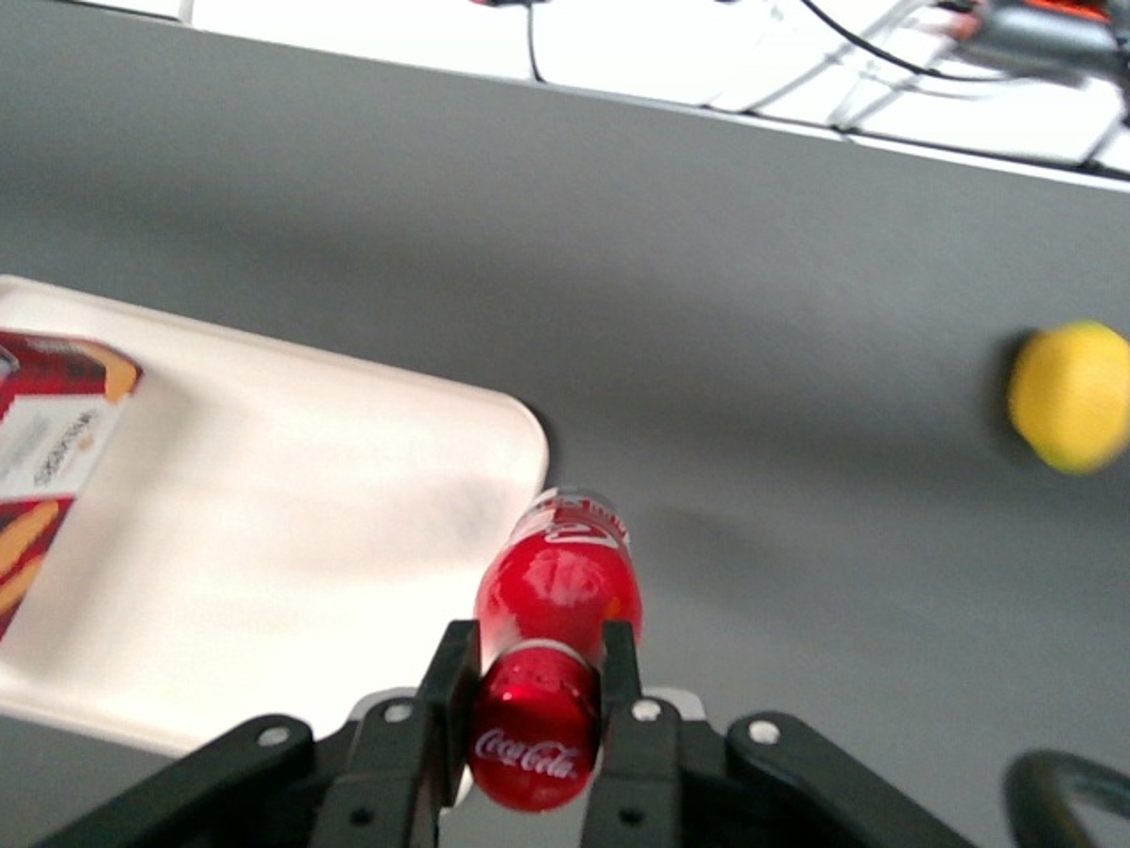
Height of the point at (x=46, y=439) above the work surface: 4.8 centimetres
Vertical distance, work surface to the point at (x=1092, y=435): 4.3 centimetres
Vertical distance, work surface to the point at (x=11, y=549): 2.8 centimetres
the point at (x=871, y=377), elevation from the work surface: 0.0 centimetres
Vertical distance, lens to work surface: 42.2 centimetres
